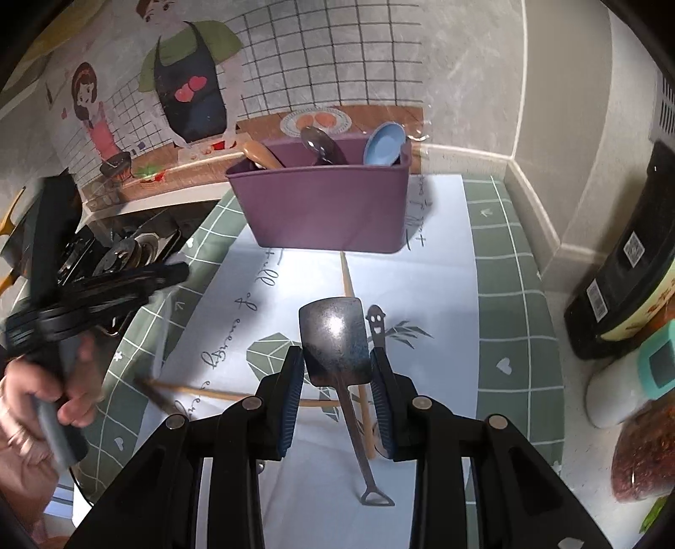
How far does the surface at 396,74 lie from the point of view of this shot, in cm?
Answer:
26cm
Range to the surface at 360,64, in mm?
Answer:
258mm
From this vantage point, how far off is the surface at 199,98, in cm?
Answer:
33cm
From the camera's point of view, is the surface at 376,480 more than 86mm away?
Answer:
yes
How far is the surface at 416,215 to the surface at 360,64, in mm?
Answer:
231mm
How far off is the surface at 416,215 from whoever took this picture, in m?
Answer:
0.31m
